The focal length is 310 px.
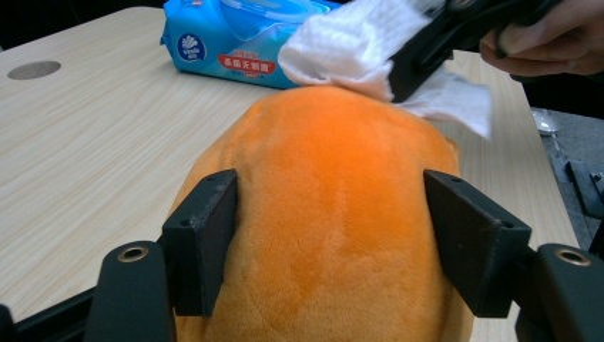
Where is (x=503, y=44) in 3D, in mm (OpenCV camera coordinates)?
(95, -59, 144)

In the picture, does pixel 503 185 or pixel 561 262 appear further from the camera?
pixel 503 185

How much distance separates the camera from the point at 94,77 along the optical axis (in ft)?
1.09

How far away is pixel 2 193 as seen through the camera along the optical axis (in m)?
0.21

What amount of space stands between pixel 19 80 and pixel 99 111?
0.417 ft

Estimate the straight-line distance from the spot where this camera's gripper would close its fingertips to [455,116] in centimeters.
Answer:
7.1

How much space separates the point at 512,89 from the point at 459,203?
1.084ft

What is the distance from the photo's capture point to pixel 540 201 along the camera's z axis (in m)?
0.21

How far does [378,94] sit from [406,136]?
0.04 metres

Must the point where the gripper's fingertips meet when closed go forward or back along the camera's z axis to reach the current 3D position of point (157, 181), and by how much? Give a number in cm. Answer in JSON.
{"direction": "forward", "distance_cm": 10.5}

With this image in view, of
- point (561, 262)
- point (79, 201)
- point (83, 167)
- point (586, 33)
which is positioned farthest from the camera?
point (83, 167)

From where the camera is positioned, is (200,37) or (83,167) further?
(200,37)

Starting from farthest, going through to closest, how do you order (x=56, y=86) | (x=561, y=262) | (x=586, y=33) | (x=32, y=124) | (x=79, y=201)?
(x=56, y=86) > (x=32, y=124) > (x=79, y=201) > (x=586, y=33) > (x=561, y=262)

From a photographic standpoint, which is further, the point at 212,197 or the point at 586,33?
the point at 586,33

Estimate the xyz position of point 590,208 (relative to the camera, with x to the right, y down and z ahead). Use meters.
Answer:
(0.990, 0.128, 1.053)

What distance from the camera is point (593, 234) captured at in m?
0.99

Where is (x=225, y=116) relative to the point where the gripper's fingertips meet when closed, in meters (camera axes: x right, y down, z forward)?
(-0.079, -0.058, 0.167)

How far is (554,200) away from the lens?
8.42 inches

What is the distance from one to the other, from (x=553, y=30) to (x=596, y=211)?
4.197 ft

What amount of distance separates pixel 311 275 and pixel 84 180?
21.4 centimetres

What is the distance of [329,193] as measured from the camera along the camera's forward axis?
0.259 feet

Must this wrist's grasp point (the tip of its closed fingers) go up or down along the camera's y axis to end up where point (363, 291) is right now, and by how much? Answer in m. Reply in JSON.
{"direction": "down", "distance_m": 0.020}

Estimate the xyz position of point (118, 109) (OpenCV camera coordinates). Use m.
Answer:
(-0.171, -0.058, 0.287)

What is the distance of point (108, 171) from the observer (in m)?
0.23

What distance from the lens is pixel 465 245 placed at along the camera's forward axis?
0.07m

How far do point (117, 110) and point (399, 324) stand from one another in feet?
1.00

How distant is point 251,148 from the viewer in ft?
0.29
